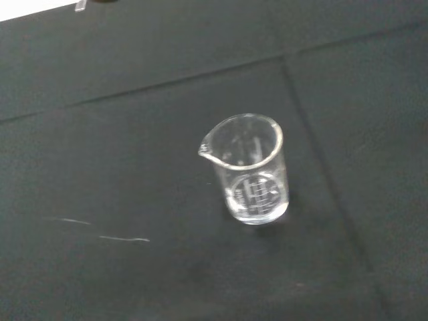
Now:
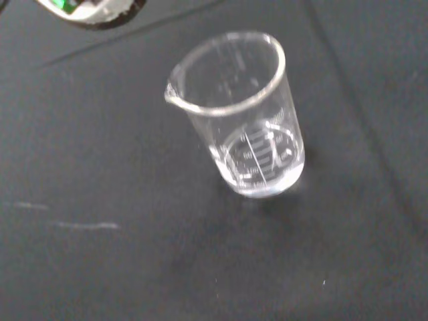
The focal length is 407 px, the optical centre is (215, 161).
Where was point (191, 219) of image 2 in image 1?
[205, 237]
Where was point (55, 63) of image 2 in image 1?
[86, 105]
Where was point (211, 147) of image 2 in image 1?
[227, 188]
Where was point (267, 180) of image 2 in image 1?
[262, 213]
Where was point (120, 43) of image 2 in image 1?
[142, 94]
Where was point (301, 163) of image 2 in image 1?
[286, 202]
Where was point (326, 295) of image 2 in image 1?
[300, 292]
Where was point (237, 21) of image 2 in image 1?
[238, 88]
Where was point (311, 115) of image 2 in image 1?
[292, 167]
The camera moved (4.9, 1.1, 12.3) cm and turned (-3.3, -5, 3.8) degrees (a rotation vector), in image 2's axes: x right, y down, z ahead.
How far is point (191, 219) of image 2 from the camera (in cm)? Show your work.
In image 1: (205, 237)
Lens distortion: small
Corrected for the turn = (205, 237) rotated by (3.3, 5, -3.8) degrees = (245, 212)
Disparity in x = 245 - 191 = 54 px
Pixels from centre = 245 - 215 = 30 px
Depth = (focal length · move right - pixels from centre · move ahead) / disparity = (407 · 4.9 - 30 · 12.3) / 54 = (1994.3 - 369) / 54 = 1625.3 / 54 = 30.1 cm
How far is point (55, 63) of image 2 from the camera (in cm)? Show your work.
In image 1: (86, 105)
Lens distortion: small
Corrected for the turn = (86, 105) rotated by (3.3, 5, -3.8) degrees = (119, 90)
Disparity in x = 119 - 55 = 64 px
Pixels from centre = 119 - 215 = -96 px
Depth = (focal length · move right - pixels from centre · move ahead) / disparity = (407 · 4.9 - (-96) · 12.3) / 64 = (1994.3 - (-1180.8)) / 64 = 3175.1 / 64 = 49.6 cm
